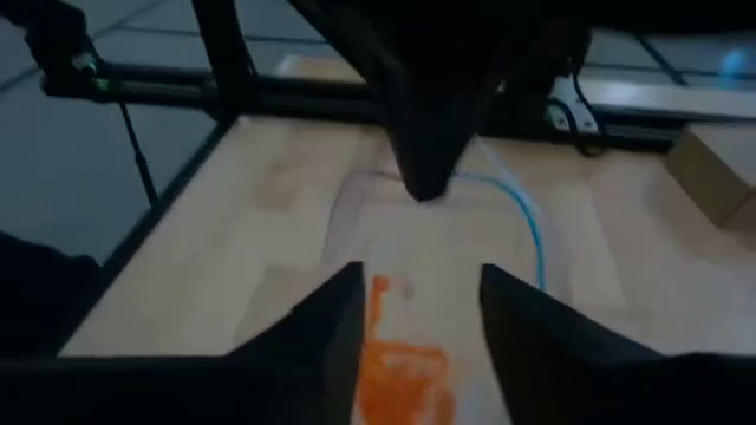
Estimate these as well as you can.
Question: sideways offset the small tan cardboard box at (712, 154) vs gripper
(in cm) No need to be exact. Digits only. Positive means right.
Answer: +32

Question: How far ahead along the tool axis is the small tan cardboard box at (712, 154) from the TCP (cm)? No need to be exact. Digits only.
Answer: 28

